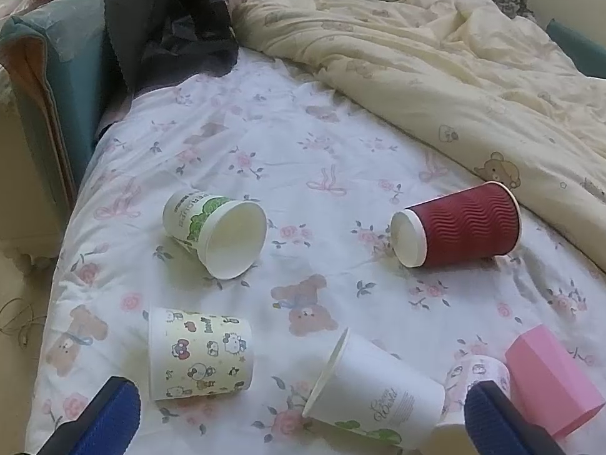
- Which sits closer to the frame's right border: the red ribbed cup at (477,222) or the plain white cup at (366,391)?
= the red ribbed cup
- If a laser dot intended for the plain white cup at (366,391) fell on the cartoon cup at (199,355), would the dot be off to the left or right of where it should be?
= left
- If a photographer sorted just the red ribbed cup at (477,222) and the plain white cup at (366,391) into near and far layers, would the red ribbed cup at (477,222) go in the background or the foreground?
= the background
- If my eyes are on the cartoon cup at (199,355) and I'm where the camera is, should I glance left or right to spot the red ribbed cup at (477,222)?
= right
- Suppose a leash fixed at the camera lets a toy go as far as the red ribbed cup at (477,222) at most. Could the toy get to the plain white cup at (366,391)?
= yes
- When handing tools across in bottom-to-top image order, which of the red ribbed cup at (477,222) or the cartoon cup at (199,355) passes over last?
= the red ribbed cup
